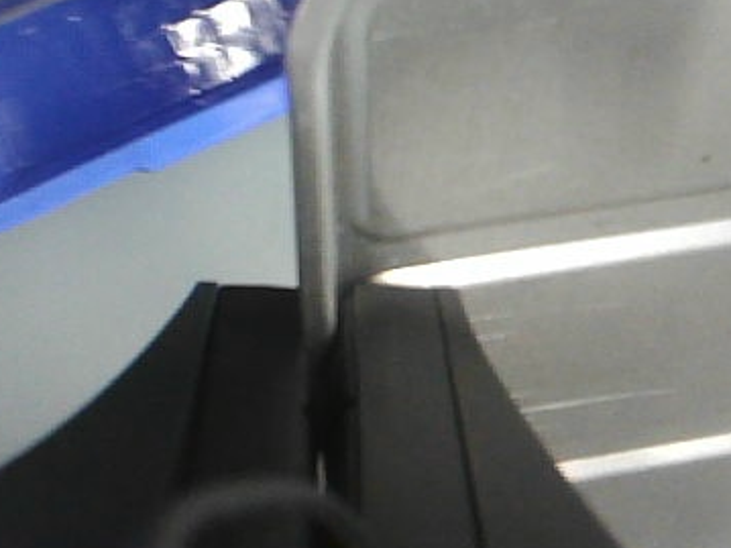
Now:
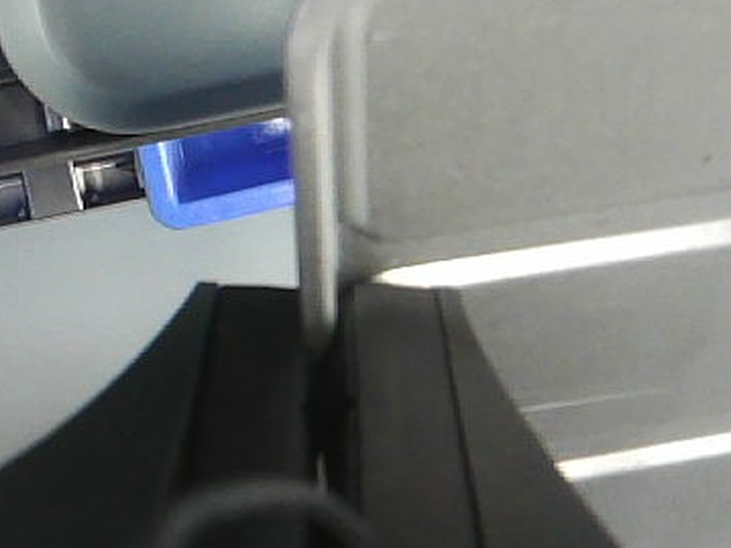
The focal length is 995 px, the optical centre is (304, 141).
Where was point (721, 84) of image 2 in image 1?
[726, 84]
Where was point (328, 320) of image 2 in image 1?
on the gripper
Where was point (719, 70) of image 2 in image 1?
[724, 69]
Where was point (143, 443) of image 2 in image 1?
on the gripper
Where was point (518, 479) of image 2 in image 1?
on the gripper
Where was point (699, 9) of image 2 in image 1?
[704, 8]
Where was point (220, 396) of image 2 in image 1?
on the gripper
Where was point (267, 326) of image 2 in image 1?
on the gripper
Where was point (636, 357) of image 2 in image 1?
[640, 357]
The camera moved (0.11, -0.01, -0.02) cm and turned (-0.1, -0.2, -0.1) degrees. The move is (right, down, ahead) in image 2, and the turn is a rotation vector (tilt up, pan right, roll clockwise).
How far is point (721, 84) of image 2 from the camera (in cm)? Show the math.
In image 1: (726, 84)
Lens distortion: small
Corrected for the turn = (726, 84) rotated by (0.1, 0.2, 0.1) degrees = (730, 83)
Shift in x = 730 - 721 = 9 px, too small to triangulate
Estimated depth ~ 13.1 cm
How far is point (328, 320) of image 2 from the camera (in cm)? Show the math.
In image 1: it moves with the camera, so can't triangulate
Estimated depth ~ 10.6 cm
